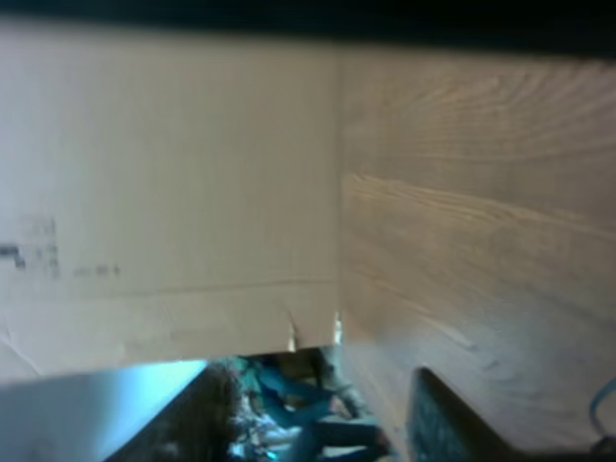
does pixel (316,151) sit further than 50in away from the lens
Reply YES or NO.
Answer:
NO
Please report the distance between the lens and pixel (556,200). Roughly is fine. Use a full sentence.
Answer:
From the lens, pixel (556,200) is about 35cm away.
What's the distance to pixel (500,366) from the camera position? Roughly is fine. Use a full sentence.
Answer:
The estimated depth of pixel (500,366) from the camera is 42cm.
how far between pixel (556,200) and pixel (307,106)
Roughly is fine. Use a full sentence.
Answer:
The vector from pixel (556,200) to pixel (307,106) has a length of 60cm.
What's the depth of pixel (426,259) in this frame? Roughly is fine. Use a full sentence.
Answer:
The camera is separated from pixel (426,259) by 55cm.
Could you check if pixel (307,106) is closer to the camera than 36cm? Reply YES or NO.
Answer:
NO
